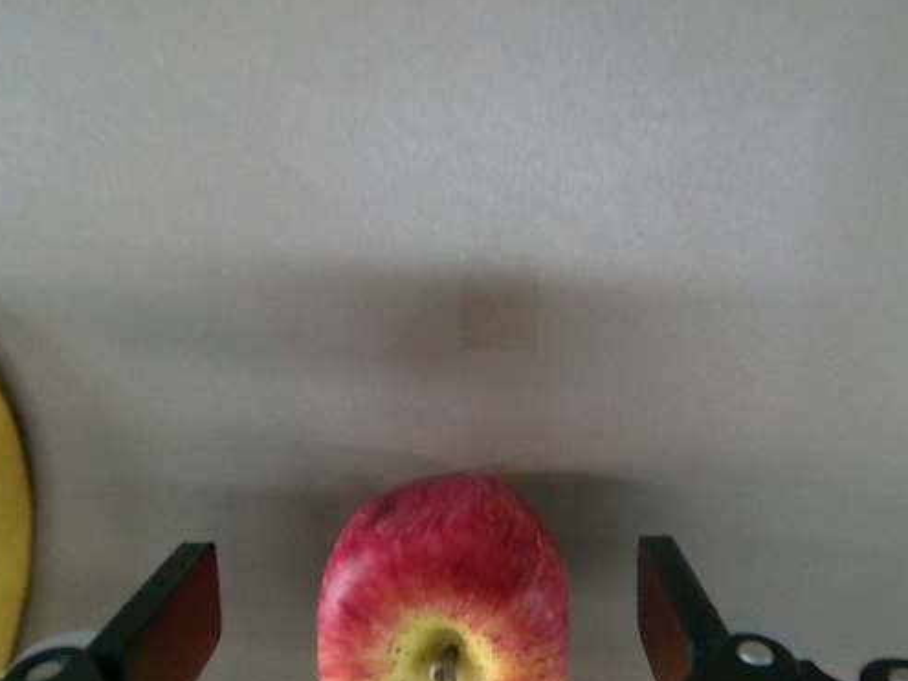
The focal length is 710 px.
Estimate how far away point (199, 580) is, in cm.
14.0
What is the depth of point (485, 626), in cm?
17.3
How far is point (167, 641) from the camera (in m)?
0.12
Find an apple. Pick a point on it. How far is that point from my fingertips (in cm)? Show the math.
Where the fingertips would meet: pixel (432, 555), depth ~ 16.4 cm
Apple: pixel (444, 590), depth ~ 17.3 cm
Ahead = object depth - fingertip depth = 17.3 - 16.4 = 0.9 cm
Right of the fingertips ~ 0.2 cm
Down from the fingertips ~ 1.2 cm
Distance = sqrt(ahead**2 + right**2 + down**2) = sqrt(0.9**2 + 0.2**2 + 1.2**2) = 1.5 cm
